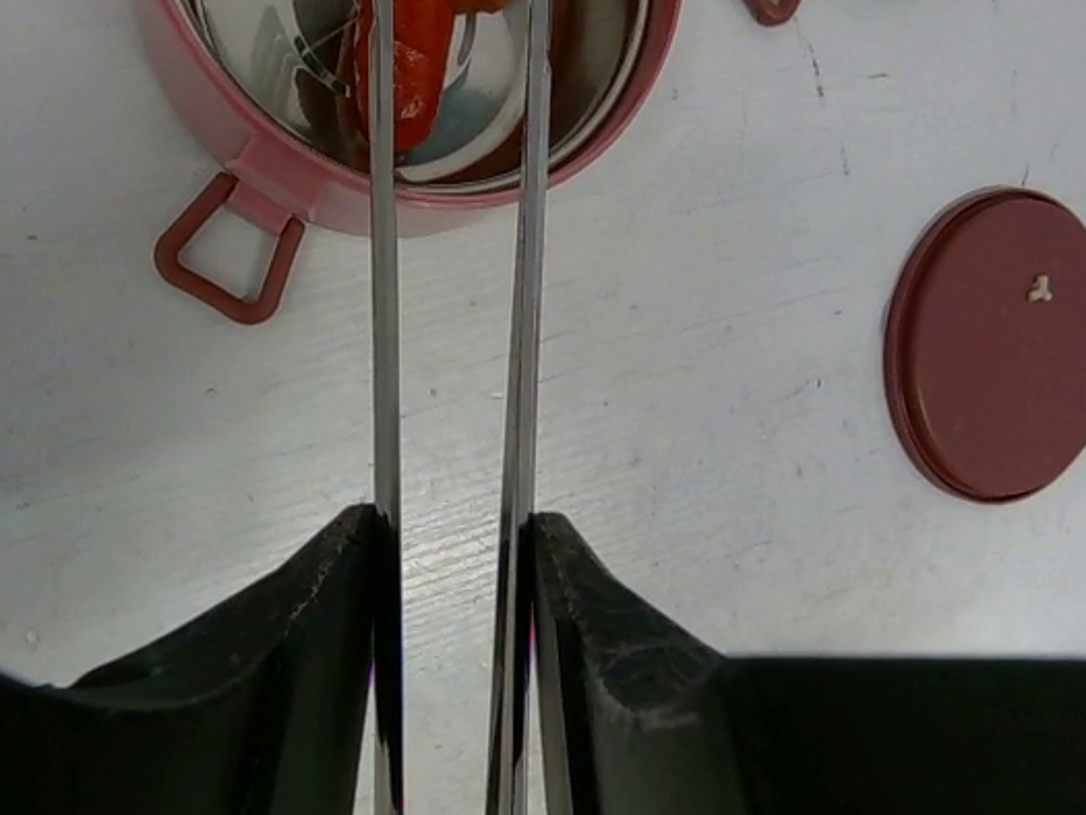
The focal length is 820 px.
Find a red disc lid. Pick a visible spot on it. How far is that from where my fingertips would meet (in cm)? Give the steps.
Where the fingertips would meet: pixel (455, 529), depth ≈ 14.9 cm
Red disc lid: pixel (1004, 325), depth ≈ 35.7 cm
Forward = object depth − fingertip depth = 35.7 − 14.9 = 20.8 cm
Right of the fingertips ≈ 23.6 cm
Down from the fingertips ≈ -6.7 cm
Total distance = √(forward² + right² + down²) = √(20.8² + 23.6² + (-6.7)²) = 32.2 cm
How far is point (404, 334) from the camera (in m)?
0.275
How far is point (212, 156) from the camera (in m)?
0.243
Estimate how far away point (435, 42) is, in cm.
23.6
